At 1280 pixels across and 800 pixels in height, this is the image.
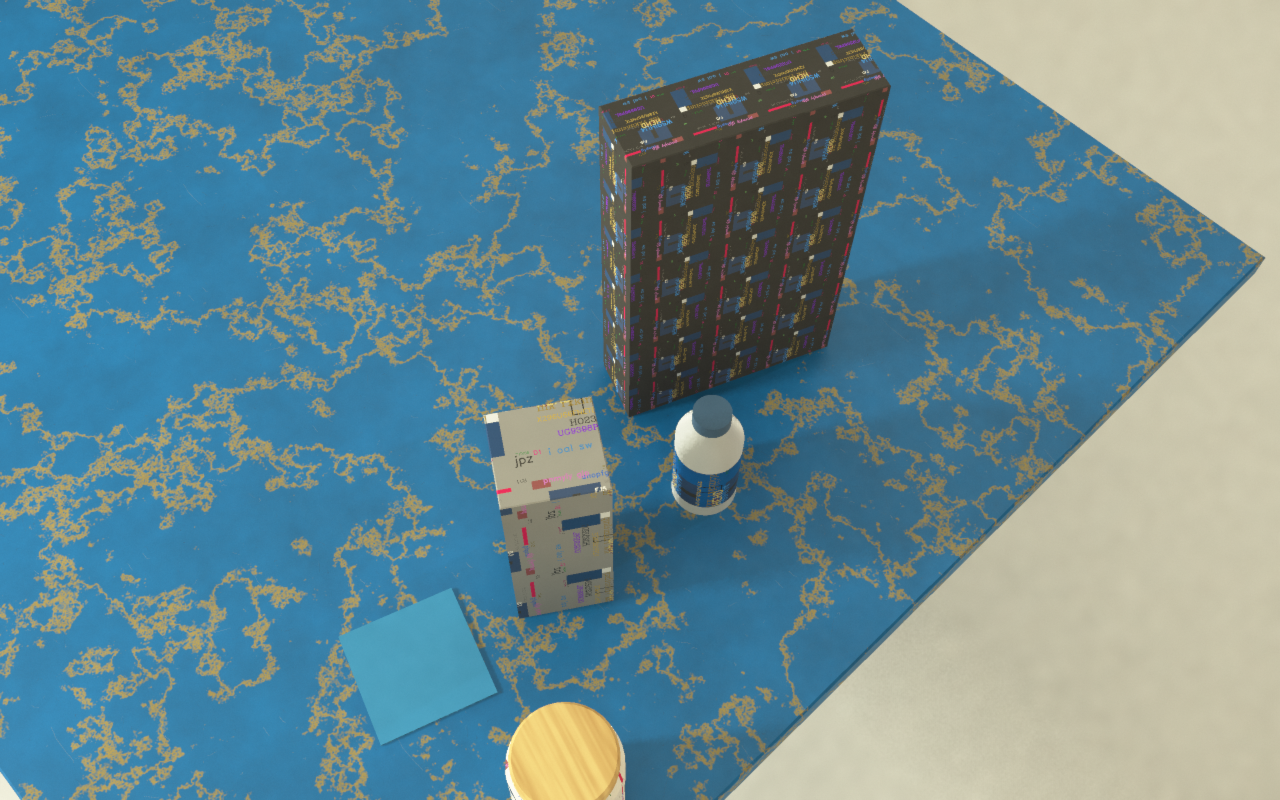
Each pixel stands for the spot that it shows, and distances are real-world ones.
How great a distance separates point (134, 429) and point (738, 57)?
26.51 inches

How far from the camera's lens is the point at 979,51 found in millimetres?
2289

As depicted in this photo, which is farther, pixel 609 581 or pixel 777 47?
pixel 777 47

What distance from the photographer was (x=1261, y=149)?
219.0cm

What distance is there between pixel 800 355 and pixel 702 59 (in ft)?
1.167

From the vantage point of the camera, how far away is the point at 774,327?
1124 millimetres

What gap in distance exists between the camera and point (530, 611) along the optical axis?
1054mm

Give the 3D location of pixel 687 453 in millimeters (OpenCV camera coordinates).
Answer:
(36, 41, 1036)

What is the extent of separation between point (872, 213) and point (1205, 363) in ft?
3.116

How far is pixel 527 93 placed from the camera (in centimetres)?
133.4

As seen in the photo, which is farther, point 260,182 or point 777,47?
point 777,47

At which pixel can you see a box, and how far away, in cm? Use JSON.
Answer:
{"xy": [554, 504], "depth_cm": 90.2}

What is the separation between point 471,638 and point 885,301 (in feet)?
1.546

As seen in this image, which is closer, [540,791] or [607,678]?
[540,791]

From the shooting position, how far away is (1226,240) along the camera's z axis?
1255 millimetres

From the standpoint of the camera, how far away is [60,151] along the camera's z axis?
1290 millimetres

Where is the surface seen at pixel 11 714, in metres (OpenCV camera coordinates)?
(-0.469, 0.235, 1.020)

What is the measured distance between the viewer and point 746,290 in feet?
3.465
